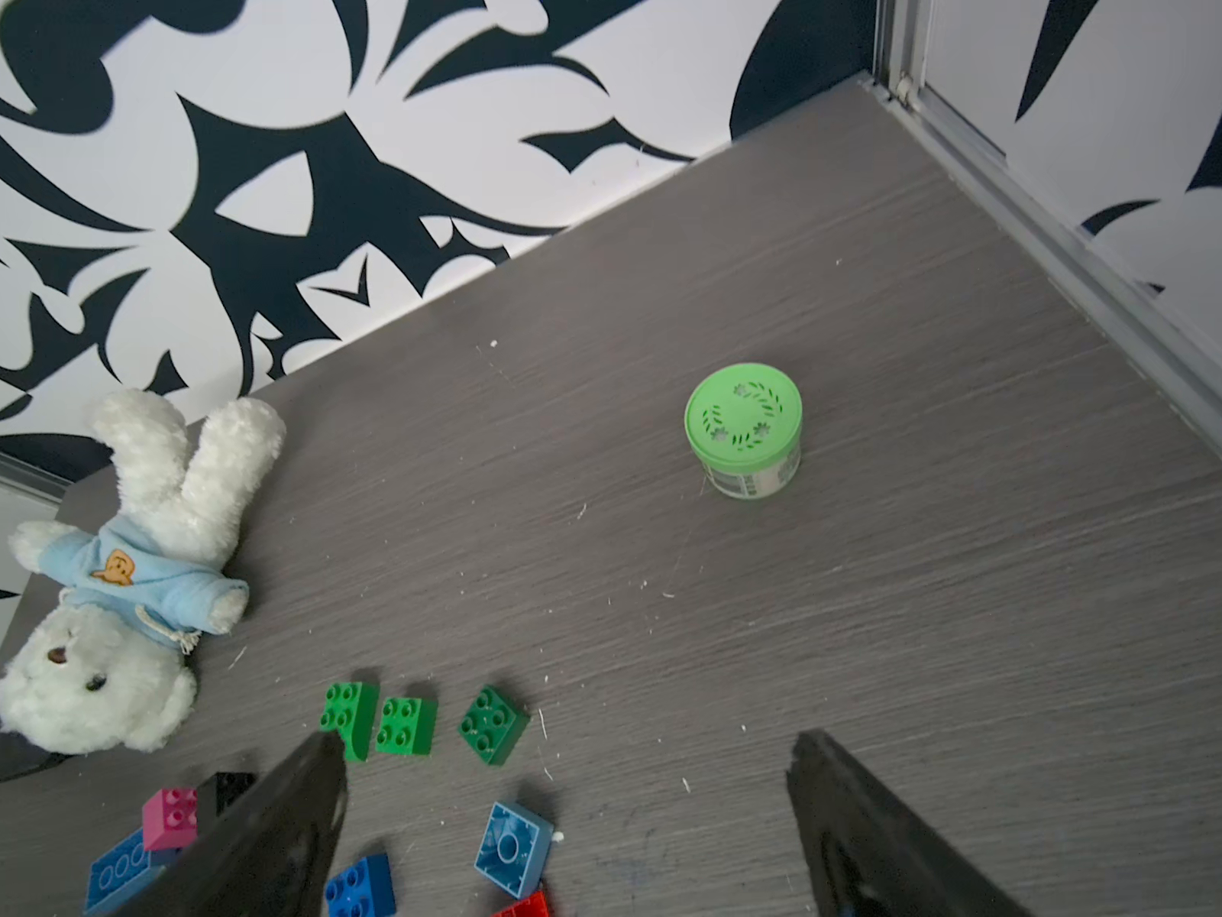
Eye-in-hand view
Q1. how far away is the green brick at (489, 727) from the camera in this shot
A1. Approx. 31.9 cm

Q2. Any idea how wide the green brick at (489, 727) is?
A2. Approx. 3.5 cm

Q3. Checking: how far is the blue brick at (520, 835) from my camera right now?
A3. Approx. 28.1 cm

